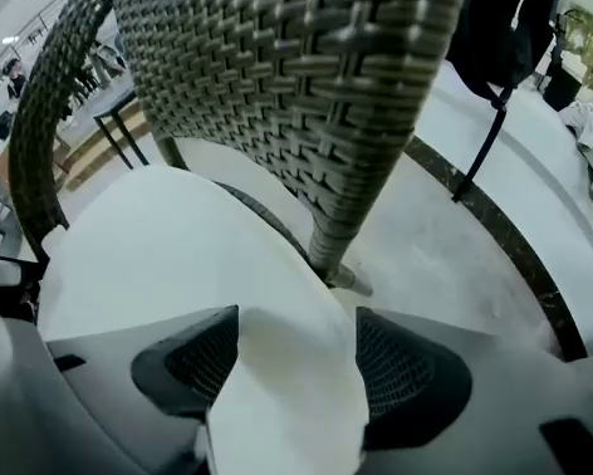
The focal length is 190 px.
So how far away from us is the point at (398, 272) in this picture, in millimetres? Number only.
521

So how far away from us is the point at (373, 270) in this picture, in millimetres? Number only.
536

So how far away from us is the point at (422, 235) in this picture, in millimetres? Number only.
540

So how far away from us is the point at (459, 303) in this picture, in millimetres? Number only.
457

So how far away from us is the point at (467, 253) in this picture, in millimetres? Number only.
494

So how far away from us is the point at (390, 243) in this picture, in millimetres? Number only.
552

